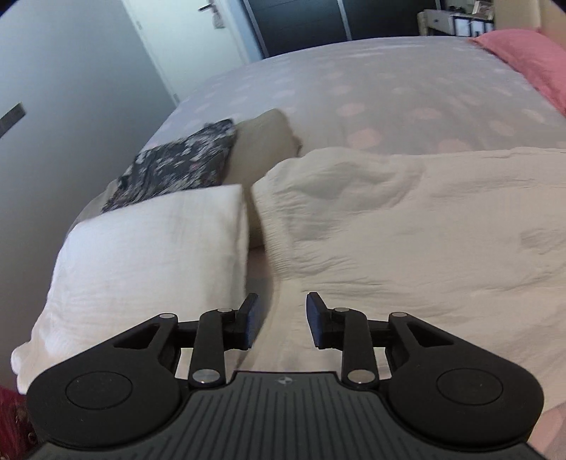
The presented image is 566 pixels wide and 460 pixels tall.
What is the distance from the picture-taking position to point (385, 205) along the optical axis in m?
0.336

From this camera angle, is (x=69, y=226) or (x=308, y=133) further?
(x=69, y=226)

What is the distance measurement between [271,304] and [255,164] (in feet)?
0.642

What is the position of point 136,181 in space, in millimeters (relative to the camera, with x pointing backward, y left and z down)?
(-413, 271, -99)

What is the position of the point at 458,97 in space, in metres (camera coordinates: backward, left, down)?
(-0.477, -0.422, -0.343)

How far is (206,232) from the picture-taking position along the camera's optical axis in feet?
0.787

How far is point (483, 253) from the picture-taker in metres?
0.252

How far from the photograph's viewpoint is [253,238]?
0.331 meters

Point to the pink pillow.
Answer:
[531,64]

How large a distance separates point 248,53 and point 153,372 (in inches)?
84.75

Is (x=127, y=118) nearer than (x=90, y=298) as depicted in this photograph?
No

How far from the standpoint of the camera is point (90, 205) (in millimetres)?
460

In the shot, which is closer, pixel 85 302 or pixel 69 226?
pixel 85 302

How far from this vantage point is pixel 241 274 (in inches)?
9.57

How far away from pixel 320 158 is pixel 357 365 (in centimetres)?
29.2

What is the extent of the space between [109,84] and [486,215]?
1.911 m

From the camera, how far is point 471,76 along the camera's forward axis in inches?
21.38

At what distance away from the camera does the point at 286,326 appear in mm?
272
